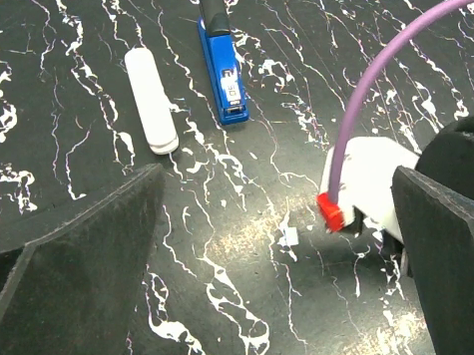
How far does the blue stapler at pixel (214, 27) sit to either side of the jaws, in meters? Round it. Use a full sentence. The off-center distance of the blue stapler at pixel (214, 27) from the gripper centerline is 0.07 m left.
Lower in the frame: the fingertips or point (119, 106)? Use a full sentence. In the frame, the fingertips appear lower than point (119, 106).
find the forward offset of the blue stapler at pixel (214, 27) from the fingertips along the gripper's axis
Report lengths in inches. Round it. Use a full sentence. To be level with the blue stapler at pixel (214, 27), the gripper must still advance 11 in.
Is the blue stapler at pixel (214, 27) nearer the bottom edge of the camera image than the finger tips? No.
